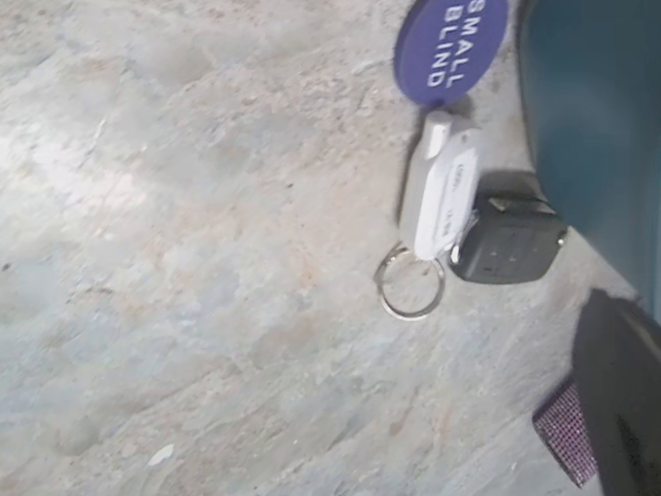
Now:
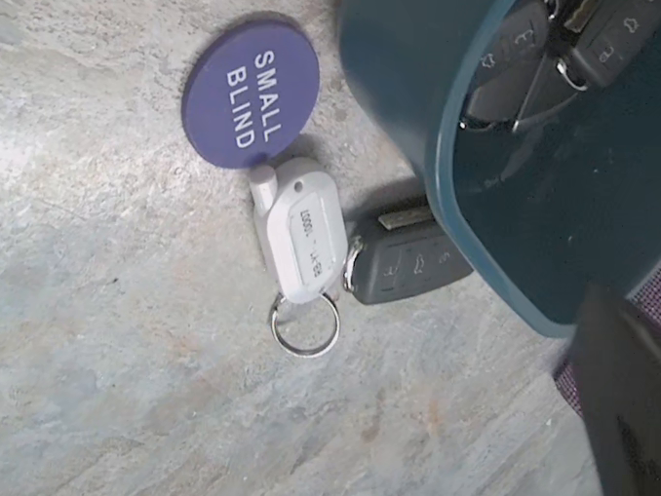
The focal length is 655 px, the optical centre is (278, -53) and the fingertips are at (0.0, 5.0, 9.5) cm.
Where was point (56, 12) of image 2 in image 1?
out of view
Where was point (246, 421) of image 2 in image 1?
[319, 378]
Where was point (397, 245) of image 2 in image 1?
[507, 227]
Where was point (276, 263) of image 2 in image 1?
[419, 210]
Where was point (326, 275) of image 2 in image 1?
[449, 237]
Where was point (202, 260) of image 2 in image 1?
[355, 191]
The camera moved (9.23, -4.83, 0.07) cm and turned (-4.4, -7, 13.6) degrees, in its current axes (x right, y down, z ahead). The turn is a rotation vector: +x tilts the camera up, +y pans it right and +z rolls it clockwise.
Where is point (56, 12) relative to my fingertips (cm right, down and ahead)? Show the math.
Match in image 1: out of view, so can't triangulate
Depth ≈ 16.6 cm
Right of the camera = (x − centre x) × depth ÷ focal length = (56 − 278) × 16.6 ÷ 655 = -5.6 cm
Down from the camera = (y − centre y) × depth ÷ focal length = (12 − (-53)) × 16.6 ÷ 655 = 1.6 cm
From the fingertips = (right, down, depth) − fingertips = (-5.6, 1.6, 16.6) − (0.0, 5.0, 9.5) = (-5.6, -3.4, 7.1) cm
Is that point where the fingertips would close? no
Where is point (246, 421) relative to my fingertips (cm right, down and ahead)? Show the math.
Match in image 1: (319, 378)
Lens distortion: small
With the camera's turn undone = (319, 378) rotated by (4.4, 7, -13.6) degrees = (489, 289)
Parallax in x = 489 − 246 = 243 px
Pixels from centre = 489 − 278 = 211 px
Depth = (focal length × move right − pixels from centre × move ahead) ÷ parallax = (655 × 9.23 − 211 × 0.07) ÷ 243 = (6045.65 − 14.77) ÷ 243 = 6030.88 ÷ 243 = 24.8 cm
Right of the camera ≈ -1.2 cm
Down from the camera ≈ 16.8 cm
From the fingertips = (right, down, depth) − fingertips = (-1.2, 16.8, 24.8) − (0.0, 5.0, 9.5) = (-1.2, 11.8, 15.3) cm
Is that point where the fingertips would close? no
